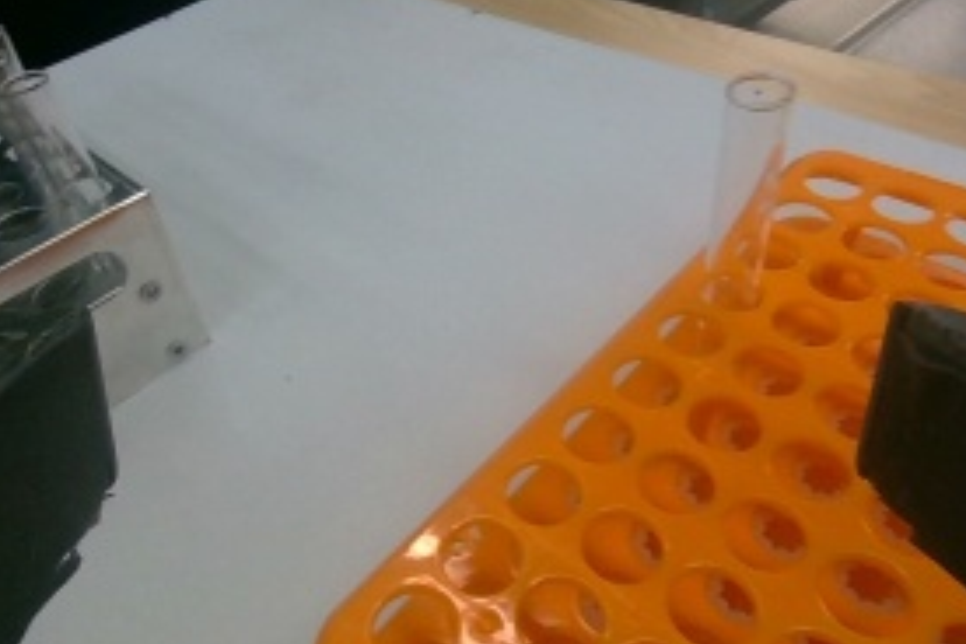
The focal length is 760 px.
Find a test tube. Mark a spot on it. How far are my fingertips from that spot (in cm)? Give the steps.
Where the fingertips would meet: pixel (489, 380), depth ≈ 11.2 cm
Test tube: pixel (757, 92), depth ≈ 17.7 cm
Ahead = object depth - fingertip depth = 17.7 - 11.2 = 6.5 cm
Right of the fingertips ≈ 6.8 cm
Down from the fingertips ≈ -6.3 cm
Total distance = √(ahead² + right² + down²) = √(6.5² + 6.8² + (-6.3)²) = 11.3 cm
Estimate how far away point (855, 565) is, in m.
0.165
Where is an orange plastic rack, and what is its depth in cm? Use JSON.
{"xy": [663, 593], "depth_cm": 16.3}
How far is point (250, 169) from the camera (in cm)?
39.8
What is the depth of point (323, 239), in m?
0.347
